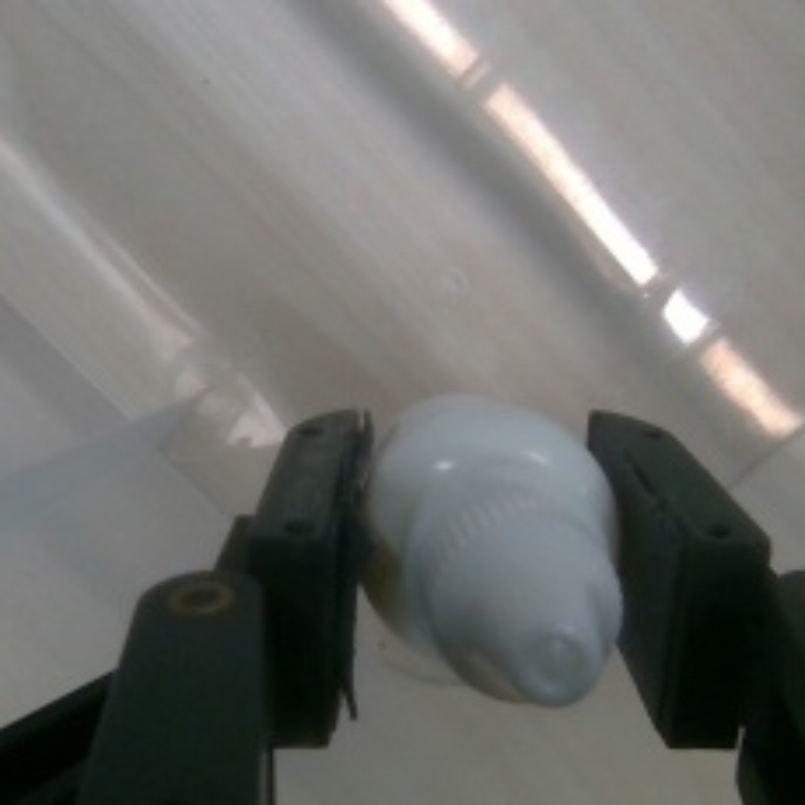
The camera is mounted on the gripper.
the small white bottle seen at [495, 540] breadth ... 2.7 centimeters
